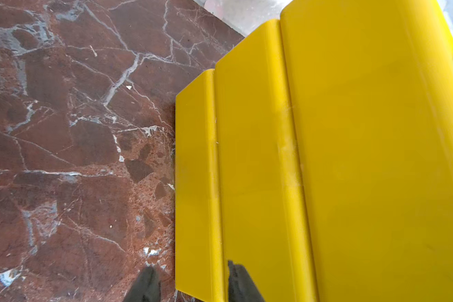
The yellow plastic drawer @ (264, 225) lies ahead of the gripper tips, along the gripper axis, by 5.0 cm.
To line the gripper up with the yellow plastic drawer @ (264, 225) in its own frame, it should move 4.6 cm to the right and 2.3 cm down.
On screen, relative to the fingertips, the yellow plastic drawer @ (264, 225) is higher.
